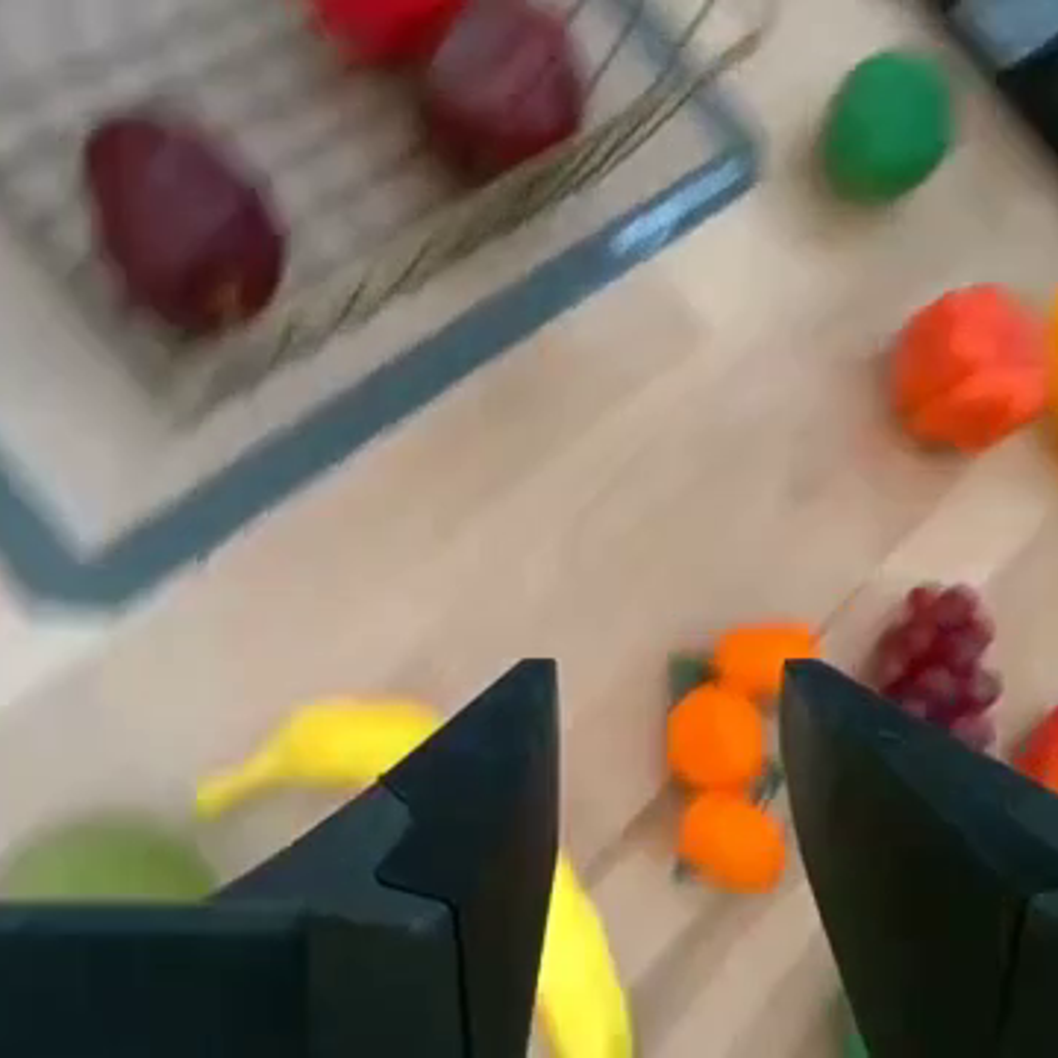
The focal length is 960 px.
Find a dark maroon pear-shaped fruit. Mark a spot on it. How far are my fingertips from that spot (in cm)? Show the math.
Where the fingertips would meet: at (668, 703), depth ≈ 11.0 cm
Dark maroon pear-shaped fruit: at (192, 233), depth ≈ 33.5 cm
Forward = object depth - fingertip depth = 33.5 - 11.0 = 22.5 cm
Right of the fingertips ≈ -14.7 cm
Down from the fingertips ≈ -12.6 cm
Straight-line distance = √(forward² + right² + down²) = √(22.5² + (-14.7)² + (-12.6)²) = 29.7 cm
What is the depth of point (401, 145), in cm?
44.0
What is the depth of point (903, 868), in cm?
7.3
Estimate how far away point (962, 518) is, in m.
0.49
